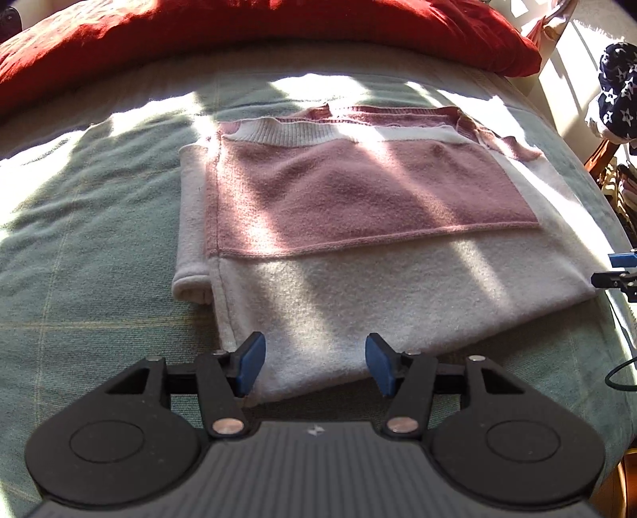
Question: 0.3 metres: is the spot at pixel (566, 301) farther than that from the camera?
Answer: No.

Question: Tell me how far it is between the spot at pixel (403, 341) and the pale green blanket at (99, 247). Tell me briefly.
Answer: Just about 0.237 metres.

Question: Which is closer: the pale green blanket at (99, 247), the spot at pixel (438, 65)? Tell me briefly.
Answer: Should be the pale green blanket at (99, 247).

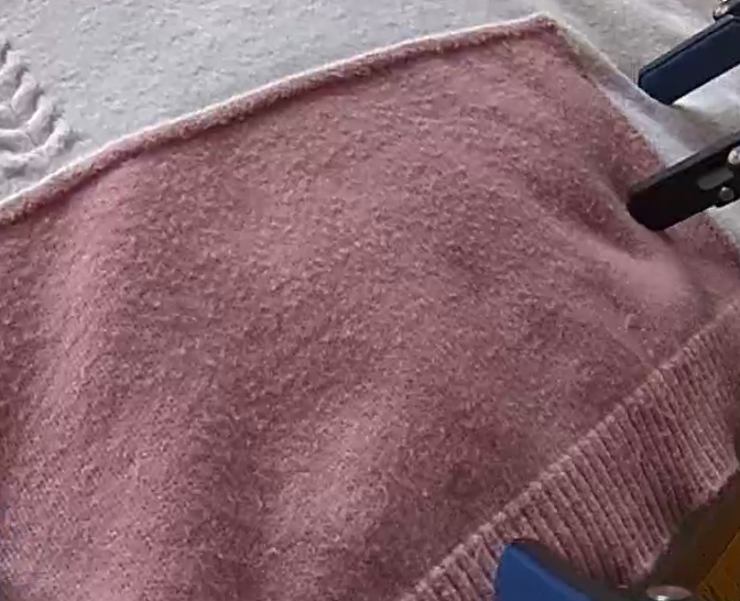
Question: 0.062 metres: is the spot at pixel (67, 558) farther than that from the camera?
Answer: Yes.

Question: Tell me how far it is between the spot at pixel (165, 372) and the spot at pixel (67, 558). Tell me briefly.
Answer: Just about 0.045 metres.

Question: Which is closer: the spot at pixel (165, 372), the spot at pixel (609, 215)? Tell me briefly.
Answer: Should be the spot at pixel (165, 372).

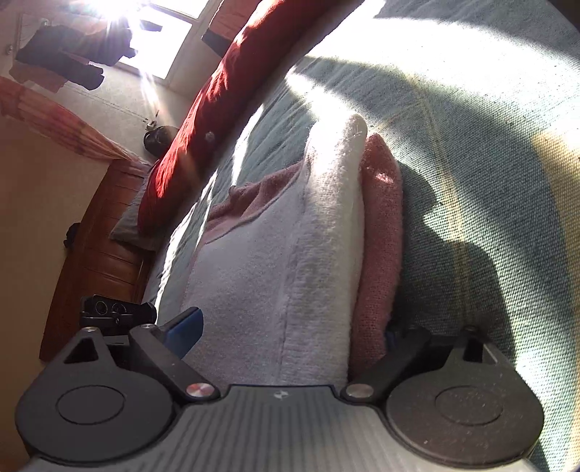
Question: 0.6 metres: is the red pillow at (203, 138) farther than that from the camera?
Answer: Yes.

Question: Tell me how far it is between the wooden headboard at (94, 261) and the red pillow at (203, 138). Tell me briefly.
Answer: Just about 1.097 metres.

Question: Which is closer: the spot at pixel (189, 73), the wooden headboard at (94, 261)? Tell me briefly.
Answer: Should be the wooden headboard at (94, 261).

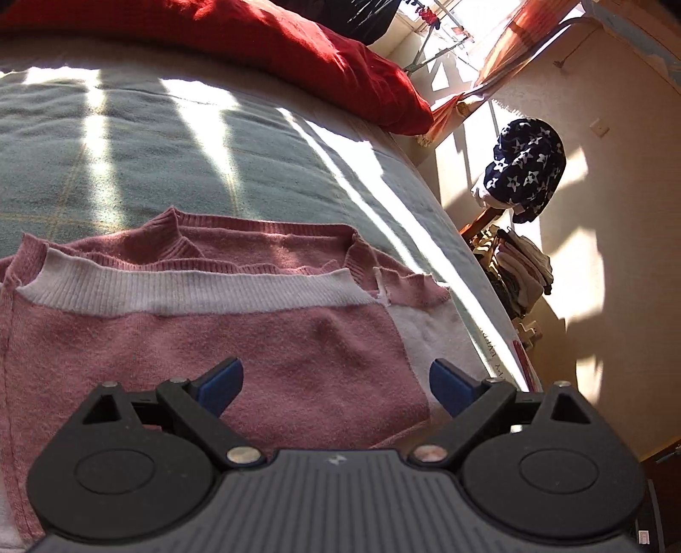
Question: 0.8 metres: is the spot at pixel (529, 260) farther than that from the camera?
Answer: Yes.

Question: Tell me how far it is between the spot at pixel (111, 334) and the spot at pixel (529, 260). Tell me briefly.
Answer: Just about 1.248 metres.

Question: Which is closer: the spot at pixel (415, 23), the spot at pixel (577, 234)? Tell me briefly.
Answer: Should be the spot at pixel (577, 234).

